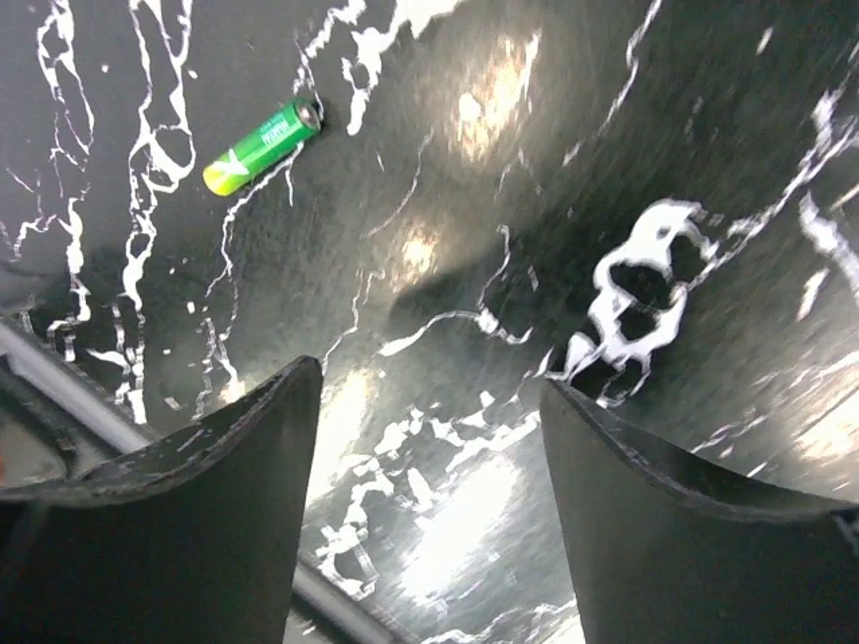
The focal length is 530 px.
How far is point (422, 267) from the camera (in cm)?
15.4
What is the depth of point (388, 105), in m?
0.140
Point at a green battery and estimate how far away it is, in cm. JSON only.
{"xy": [297, 121], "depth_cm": 14.3}
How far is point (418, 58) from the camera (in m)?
0.133
